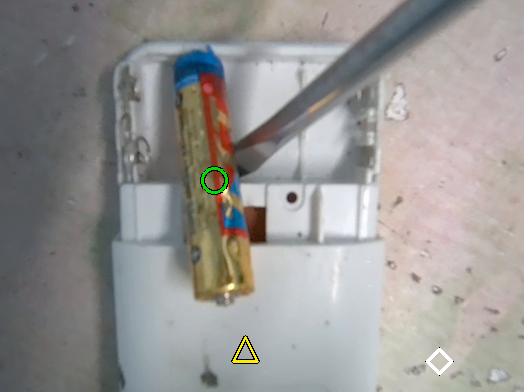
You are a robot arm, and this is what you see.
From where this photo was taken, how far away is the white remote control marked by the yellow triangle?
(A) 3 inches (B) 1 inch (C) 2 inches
(A)

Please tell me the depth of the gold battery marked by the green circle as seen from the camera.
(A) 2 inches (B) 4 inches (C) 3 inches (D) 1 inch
(C)

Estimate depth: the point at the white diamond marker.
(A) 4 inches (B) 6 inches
(A)

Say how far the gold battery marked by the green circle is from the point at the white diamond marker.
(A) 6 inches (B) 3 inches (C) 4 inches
(B)

